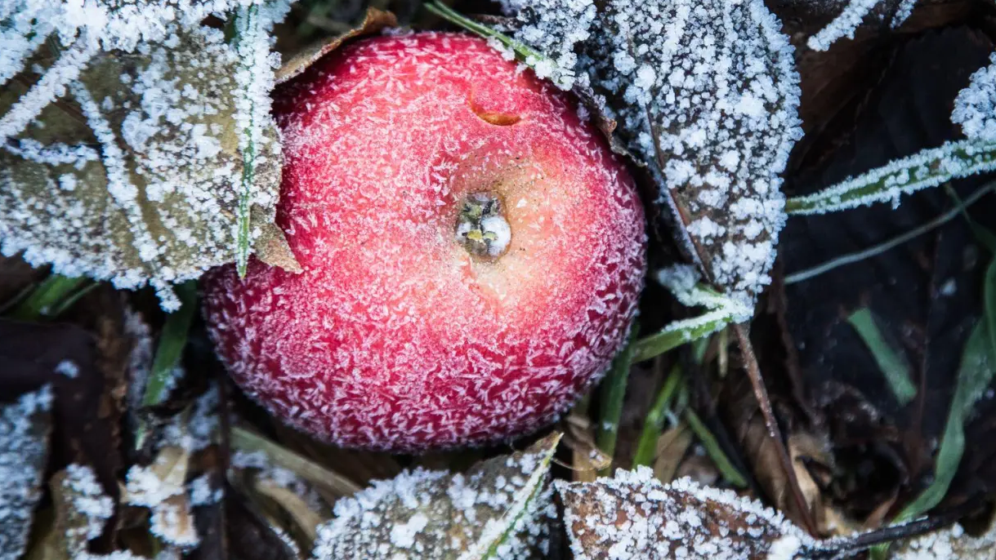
> Now determine: the dry stick at (x=783, y=452) or the red apple at (x=432, y=252), which is farther from the camera? Reply in plain English.
Comparing the dry stick at (x=783, y=452) with the red apple at (x=432, y=252), the object at greater depth is the dry stick.
> Need depth of the green grass blade at (x=915, y=175) from the camera. Reply in plain English.
Relative to the camera, the green grass blade at (x=915, y=175) sits at a depth of 221 mm.
> How far does the camera sit from the brown leaf fragment at (x=333, y=44)? Reply in plain English.
The brown leaf fragment at (x=333, y=44) sits 202 mm from the camera.
> For this image, determine the depth of the point at (x=177, y=499). Reply in plain English.
Relative to the camera, the point at (x=177, y=499) sits at a depth of 226 mm.
> I'm wondering how far the brown leaf fragment at (x=333, y=44) is from the red apple at (x=432, y=252). Reply in plain English.
In the real scene, the red apple at (x=432, y=252) and the brown leaf fragment at (x=333, y=44) are separated by 36 mm, point to point.
> What's the depth to the point at (x=153, y=123)? Reply in plain English.
Looking through the camera, the point at (x=153, y=123) is about 201 mm away.
> What's the depth of the point at (x=743, y=156) in this frame? Reply in plain English.
The z-distance from the camera to the point at (x=743, y=156) is 213 mm.
